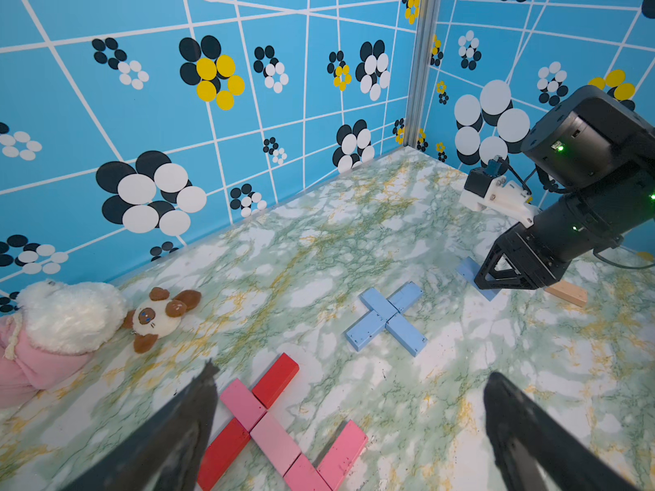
At what distance from the camera does the spot at pixel (495, 338) appear?
[A] 107.4 centimetres
[B] 170.9 centimetres
[C] 42.4 centimetres
[D] 67.5 centimetres
[C]
At what distance from the camera does the spot at pixel (188, 107) appear?
[A] 93.8 centimetres
[B] 50.1 centimetres
[C] 175.6 centimetres
[B]
At what distance from the camera does the spot at pixel (597, 359) appear?
[A] 39.2 centimetres
[B] 79.9 centimetres
[C] 162.5 centimetres
[A]
At what distance from the camera does the spot at pixel (337, 298) appear?
[A] 68.9 centimetres
[B] 49.1 centimetres
[B]
